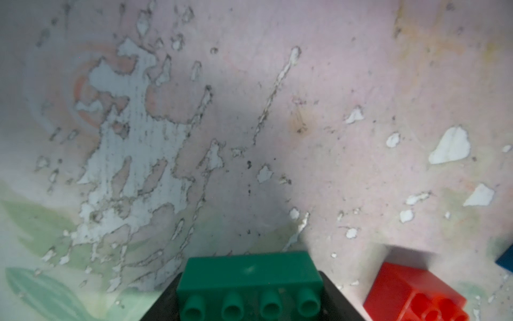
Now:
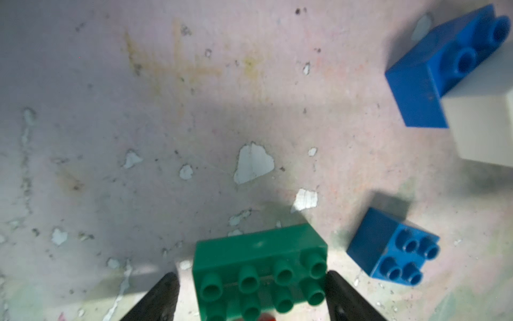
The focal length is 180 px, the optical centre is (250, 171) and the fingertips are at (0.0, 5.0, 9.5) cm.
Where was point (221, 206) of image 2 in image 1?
[407, 182]
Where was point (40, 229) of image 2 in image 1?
[253, 163]
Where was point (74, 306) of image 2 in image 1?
[243, 247]
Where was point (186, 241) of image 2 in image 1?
[363, 209]
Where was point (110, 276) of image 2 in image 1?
[285, 226]
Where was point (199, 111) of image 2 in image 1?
[428, 84]
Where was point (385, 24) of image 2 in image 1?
out of view
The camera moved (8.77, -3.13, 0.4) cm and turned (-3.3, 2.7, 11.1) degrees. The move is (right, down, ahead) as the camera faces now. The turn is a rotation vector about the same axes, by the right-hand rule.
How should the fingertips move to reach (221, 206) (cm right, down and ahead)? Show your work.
Match in image 1: (407, 182)
Lens distortion: small
Without the rotation = (407, 182) rotated by (3.3, -2.7, -11.1) degrees = (391, 143)
Shift in x = 391 - 221 = 170 px
Pixels from centre = 391 - 250 = 141 px
Depth = (focal length * move right - pixels from centre * move ahead) / shift = (180 * 8.77 - 141 * 0.4) / 170 = (1578.6 - 56.4) / 170 = 1522.2 / 170 = 9.0 cm
Right of the camera: about -1.5 cm
Down from the camera: about 1.6 cm
Offset = (right, down, depth) - fingertips = (-1.5, 1.6, 9.0) - (0.0, 5.0, 9.5) = (-1.5, -3.4, -0.5) cm
Would closing now pinch that exact spot? no
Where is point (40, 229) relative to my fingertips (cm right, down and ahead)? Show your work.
Match in image 1: (253, 163)
Lens distortion: small
Without the rotation = (253, 163) rotated by (3.3, -2.7, -11.1) degrees = (242, 153)
Shift in x = 242 - 40 = 202 px
Pixels from centre = 242 - 250 = -8 px
Depth = (focal length * move right - pixels from centre * move ahead) / shift = (180 * 8.77 - (-8) * 0.4) / 202 = (1578.6 - (-3.2)) / 202 = 1581.8 / 202 = 7.8 cm
Right of the camera: about -9.2 cm
Down from the camera: about 2.3 cm
Offset = (right, down, depth) - fingertips = (-9.2, 2.3, 7.8) - (0.0, 5.0, 9.5) = (-9.2, -2.7, -1.7) cm
Would closing now pinch that exact spot? no
